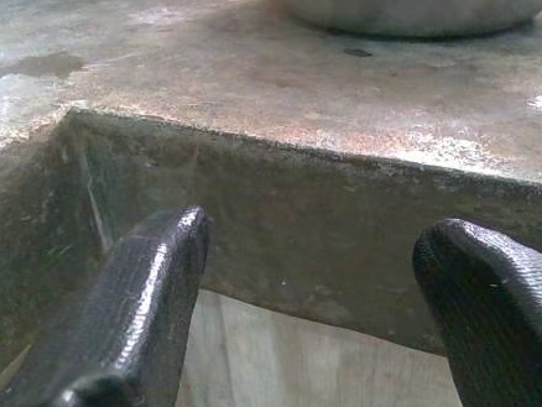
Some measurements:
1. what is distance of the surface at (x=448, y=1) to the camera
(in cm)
Approx. 20.7 cm
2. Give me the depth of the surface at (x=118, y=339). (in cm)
Approx. 6.1 cm
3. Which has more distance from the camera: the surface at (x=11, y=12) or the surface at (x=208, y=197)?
The surface at (x=11, y=12)
